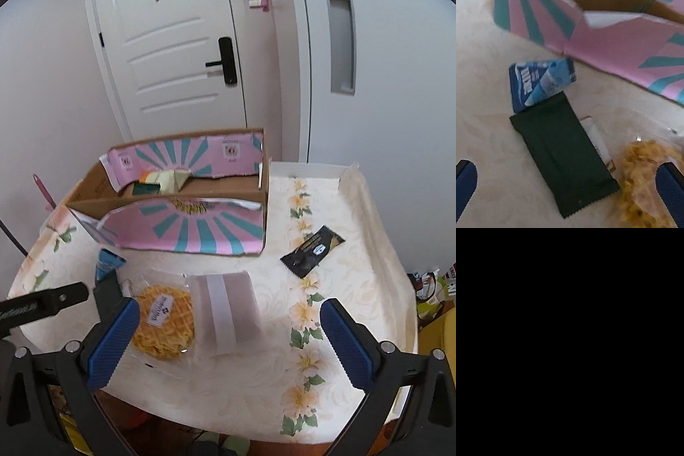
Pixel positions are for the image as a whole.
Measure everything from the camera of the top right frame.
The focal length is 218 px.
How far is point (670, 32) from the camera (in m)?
0.158
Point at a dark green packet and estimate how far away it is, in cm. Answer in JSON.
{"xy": [565, 159], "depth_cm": 16.5}
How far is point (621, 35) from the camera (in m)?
0.178
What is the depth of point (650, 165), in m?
0.163
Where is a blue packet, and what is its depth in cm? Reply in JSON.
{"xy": [537, 81], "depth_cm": 17.7}
